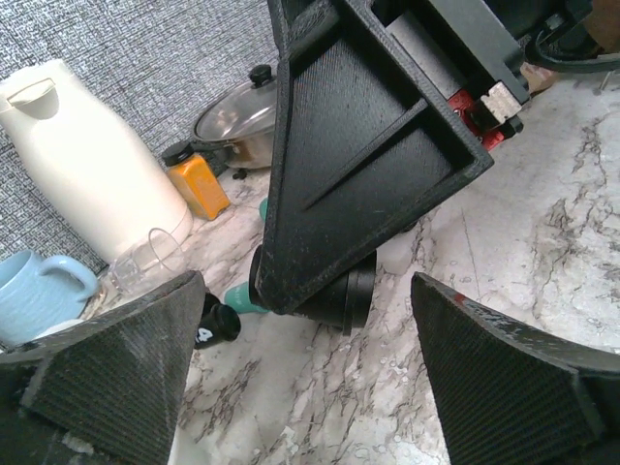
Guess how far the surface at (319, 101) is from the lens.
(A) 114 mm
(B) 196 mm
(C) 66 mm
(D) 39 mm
(A) 114 mm
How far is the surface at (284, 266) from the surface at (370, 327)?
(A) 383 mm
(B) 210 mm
(B) 210 mm
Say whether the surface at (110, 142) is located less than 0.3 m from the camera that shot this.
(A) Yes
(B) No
(B) No
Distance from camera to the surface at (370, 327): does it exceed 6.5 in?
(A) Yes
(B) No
(A) Yes
